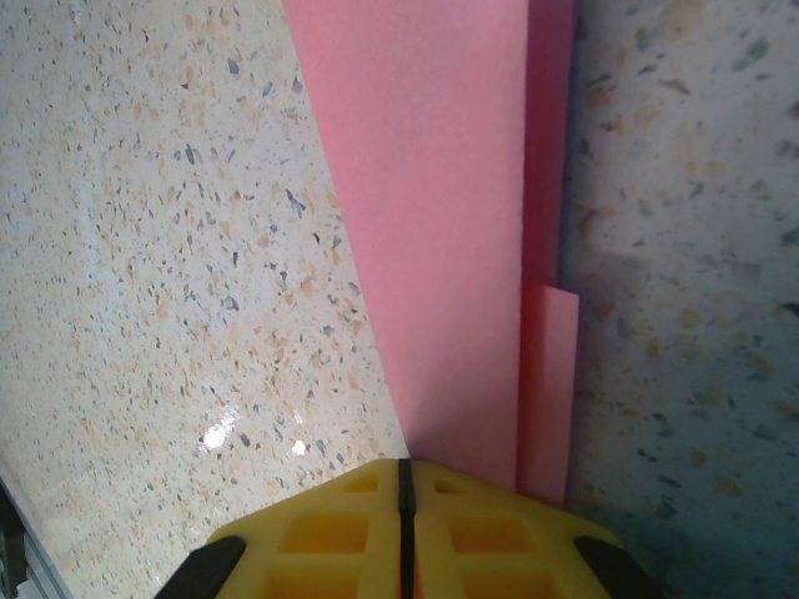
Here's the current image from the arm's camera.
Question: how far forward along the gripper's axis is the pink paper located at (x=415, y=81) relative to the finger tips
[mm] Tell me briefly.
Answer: Something like 16 millimetres.

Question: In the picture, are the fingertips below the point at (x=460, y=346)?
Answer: Yes.

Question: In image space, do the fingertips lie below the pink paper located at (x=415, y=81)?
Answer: Yes.

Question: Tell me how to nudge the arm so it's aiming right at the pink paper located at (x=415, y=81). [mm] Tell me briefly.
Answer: Adjust 1 millimetre right and 70 millimetres up.

